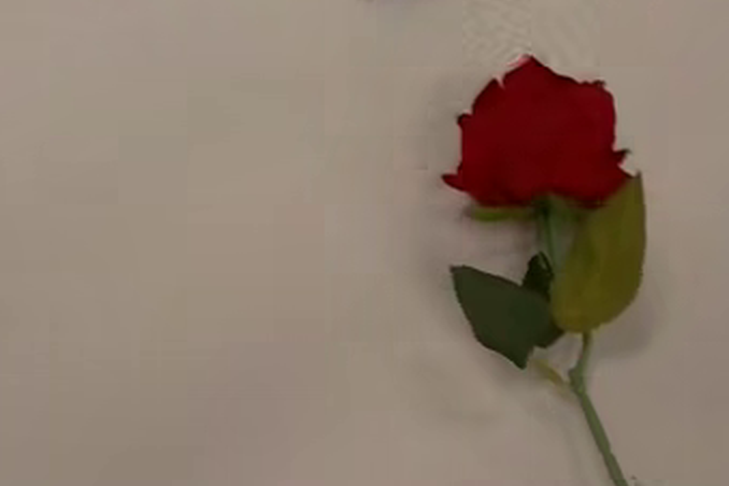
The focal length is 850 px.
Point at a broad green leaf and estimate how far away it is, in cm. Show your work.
Pixel: (601, 272)
Endpoints: (574, 332), (642, 186)
Size in pixels = √((642 − 574)² + (332 − 186)²) = 161 px
Actual size ≈ 7.2 cm
Depth = focal length × actual size / size in pixels = 850 × 7.2 / 161 = 38.0 cm
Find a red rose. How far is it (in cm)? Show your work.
Pixel: (525, 134)
Endpoints: (461, 132), (613, 132)
Size in pixels = 613 − 461 = 152 px
Actual size ≈ 6.9 cm
Depth = focal length × actual size / size in pixels = 850 × 6.9 / 152 = 38.6 cm
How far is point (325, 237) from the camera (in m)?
0.396
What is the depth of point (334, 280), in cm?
38.7
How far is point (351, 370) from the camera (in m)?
0.369
